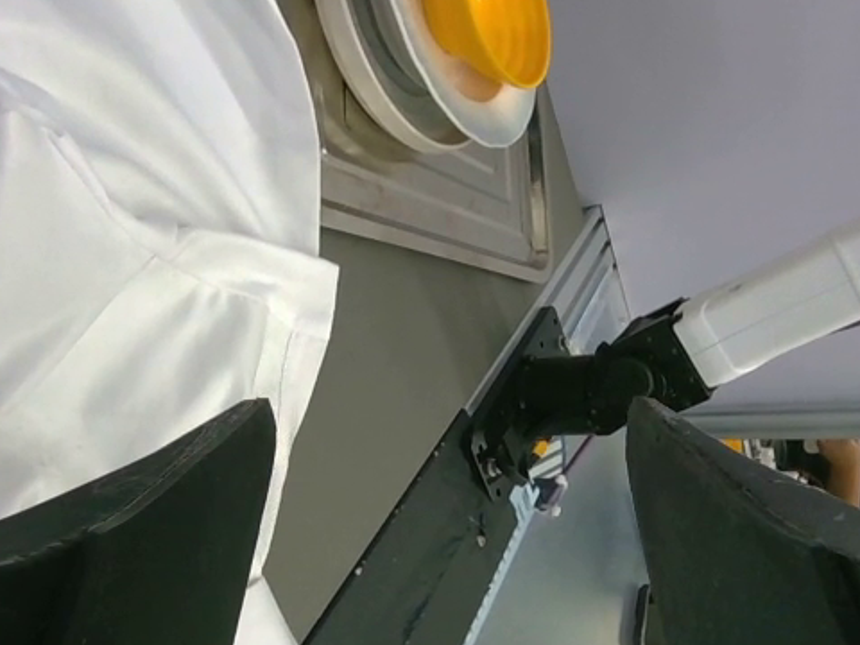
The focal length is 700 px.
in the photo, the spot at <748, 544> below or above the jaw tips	below
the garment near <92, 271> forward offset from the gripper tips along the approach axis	8.4 centimeters
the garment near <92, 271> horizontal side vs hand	left
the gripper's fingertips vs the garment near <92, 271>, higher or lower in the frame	lower
